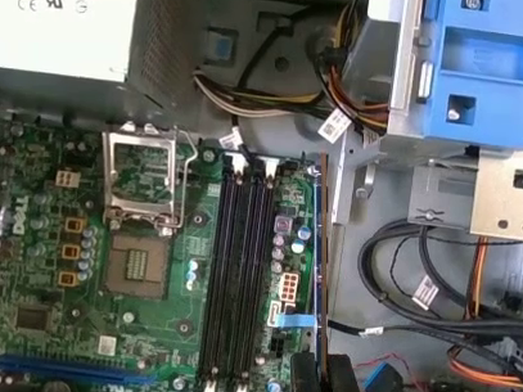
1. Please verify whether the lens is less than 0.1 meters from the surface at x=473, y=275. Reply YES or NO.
NO
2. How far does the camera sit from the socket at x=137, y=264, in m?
Depth: 0.349 meters.
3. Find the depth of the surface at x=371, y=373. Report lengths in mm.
Roughly 350 millimeters from the viewpoint.
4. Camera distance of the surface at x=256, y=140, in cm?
Somewhere near 35.5 centimeters.
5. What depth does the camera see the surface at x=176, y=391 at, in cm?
That's 34.8 centimeters.
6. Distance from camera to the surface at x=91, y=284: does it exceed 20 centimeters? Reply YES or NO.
YES
